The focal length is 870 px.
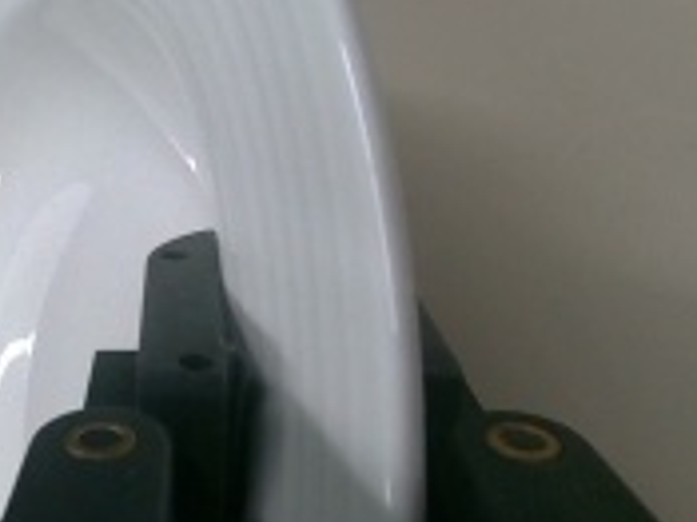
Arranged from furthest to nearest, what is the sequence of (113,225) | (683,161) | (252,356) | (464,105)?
(113,225), (464,105), (683,161), (252,356)

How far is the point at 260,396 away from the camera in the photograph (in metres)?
0.082

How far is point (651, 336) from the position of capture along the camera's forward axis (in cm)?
11.0

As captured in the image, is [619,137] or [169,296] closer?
[169,296]

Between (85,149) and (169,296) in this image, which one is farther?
(85,149)

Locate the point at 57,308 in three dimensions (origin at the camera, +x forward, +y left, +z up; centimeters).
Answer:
(17.1, 6.0, -1.0)

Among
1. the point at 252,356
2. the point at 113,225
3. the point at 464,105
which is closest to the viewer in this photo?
the point at 252,356

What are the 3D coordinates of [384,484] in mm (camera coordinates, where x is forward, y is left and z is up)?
(69, -3, -17)

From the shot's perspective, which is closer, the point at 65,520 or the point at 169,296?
the point at 65,520

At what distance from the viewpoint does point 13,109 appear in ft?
0.559

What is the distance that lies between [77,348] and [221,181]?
0.087m

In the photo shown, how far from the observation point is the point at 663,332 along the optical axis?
0.359 feet

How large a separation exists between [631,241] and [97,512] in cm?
7.8

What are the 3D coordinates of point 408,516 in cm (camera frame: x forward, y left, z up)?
(6.8, -0.4, -2.0)

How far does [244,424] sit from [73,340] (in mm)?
95

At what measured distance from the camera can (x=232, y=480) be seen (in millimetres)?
80

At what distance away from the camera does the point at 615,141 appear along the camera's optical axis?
0.120m

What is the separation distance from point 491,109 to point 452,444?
71mm

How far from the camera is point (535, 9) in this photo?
0.133 meters

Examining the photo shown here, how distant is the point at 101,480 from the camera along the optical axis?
0.213 feet

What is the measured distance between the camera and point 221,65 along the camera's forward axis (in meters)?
0.093
